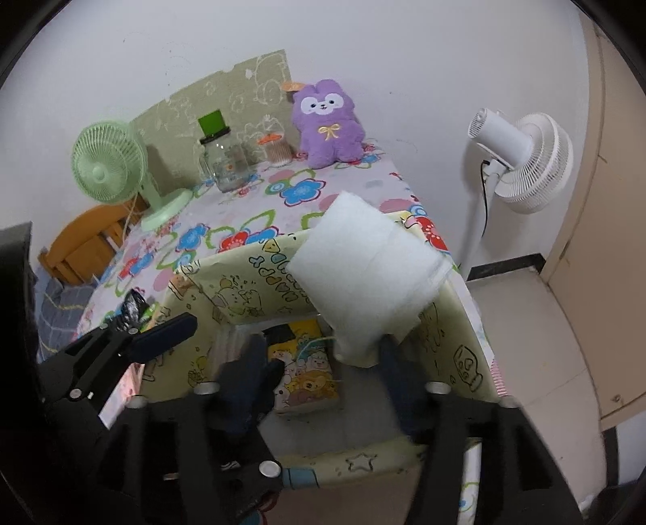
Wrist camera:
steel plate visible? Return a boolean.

false

Does the gap between the lens and the spot at pixel 210,405 exceed 200 mm? Return a boolean.

false

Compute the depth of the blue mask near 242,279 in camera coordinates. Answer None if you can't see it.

None

Find any box. Give the pixel, then the depth in millimetres. Answer None if you can't see it.

226,279, 194 mm

closer to camera: the spot at pixel 480,387 or the spot at pixel 363,371?

the spot at pixel 480,387

At which pixel can you see the roll, and how far away, in millimetres? Answer None if you can't see it.

363,271, 132 mm

